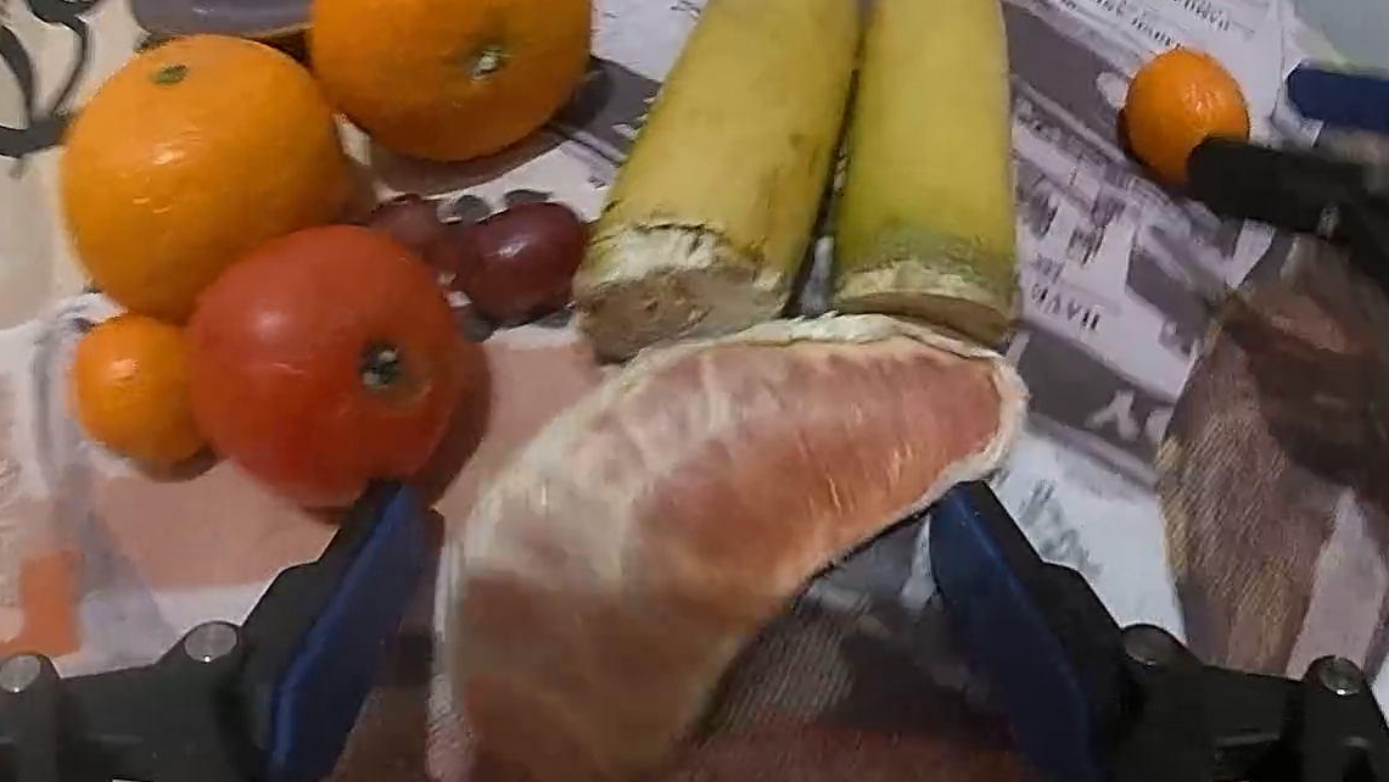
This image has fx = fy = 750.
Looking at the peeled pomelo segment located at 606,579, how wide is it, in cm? 4.1 cm
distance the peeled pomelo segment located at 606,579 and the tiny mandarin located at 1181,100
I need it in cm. 17.3 cm
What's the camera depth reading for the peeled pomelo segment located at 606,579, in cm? 9.5 cm
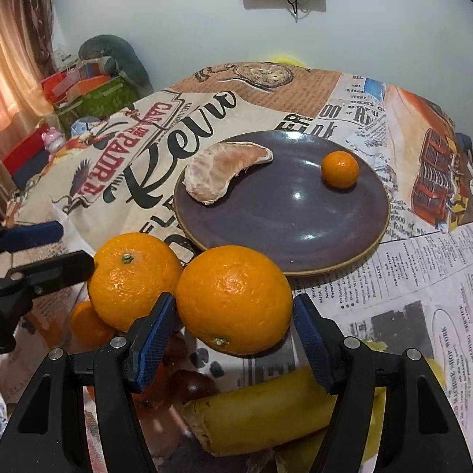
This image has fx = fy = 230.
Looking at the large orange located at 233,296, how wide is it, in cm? 5.9 cm
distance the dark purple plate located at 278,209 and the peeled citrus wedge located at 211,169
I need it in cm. 6.9 cm
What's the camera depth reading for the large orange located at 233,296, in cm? 9.7 cm
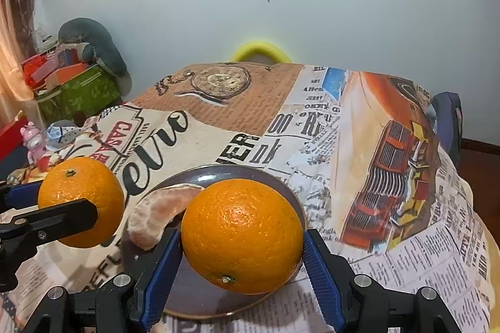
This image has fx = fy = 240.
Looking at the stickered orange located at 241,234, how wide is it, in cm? 5.7 cm
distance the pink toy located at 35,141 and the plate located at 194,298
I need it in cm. 92.7 cm
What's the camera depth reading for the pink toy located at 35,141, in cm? 67.0 cm
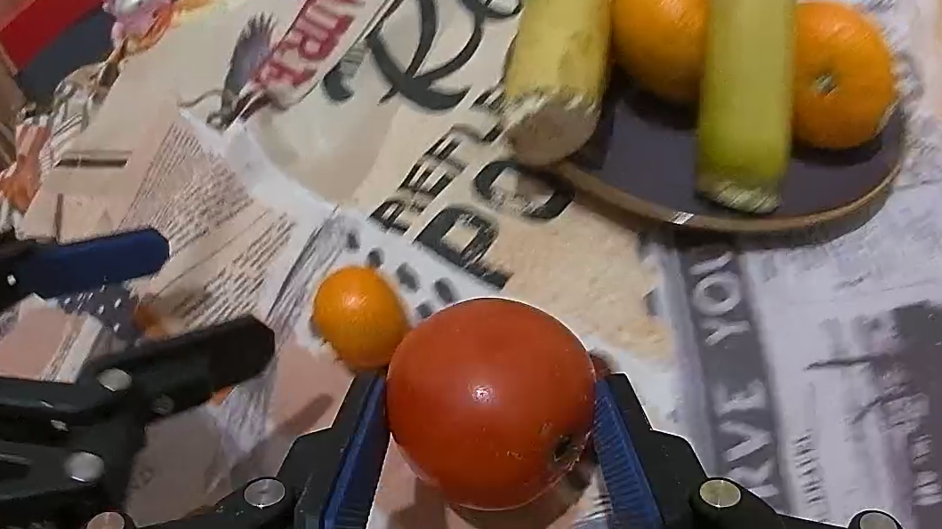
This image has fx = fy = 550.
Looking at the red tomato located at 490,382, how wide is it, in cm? 4.5 cm
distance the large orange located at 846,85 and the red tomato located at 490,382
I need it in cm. 17.6 cm
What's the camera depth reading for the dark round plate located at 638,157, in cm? 21.5 cm
